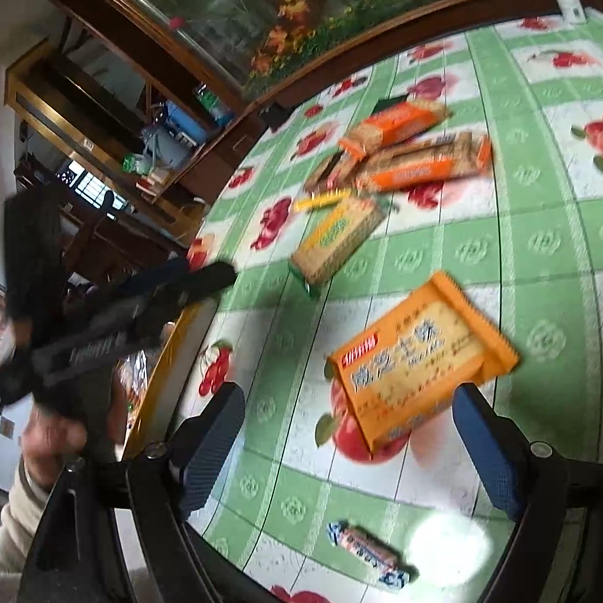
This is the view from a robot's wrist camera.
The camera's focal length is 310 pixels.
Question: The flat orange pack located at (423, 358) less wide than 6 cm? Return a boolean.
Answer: false

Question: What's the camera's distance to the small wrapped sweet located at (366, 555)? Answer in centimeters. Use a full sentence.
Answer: The small wrapped sweet located at (366, 555) appears at a camera distance of 12.6 cm.

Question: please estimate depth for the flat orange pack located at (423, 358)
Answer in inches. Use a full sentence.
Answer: Looking through the camera, the flat orange pack located at (423, 358) is about 6.4 in away.

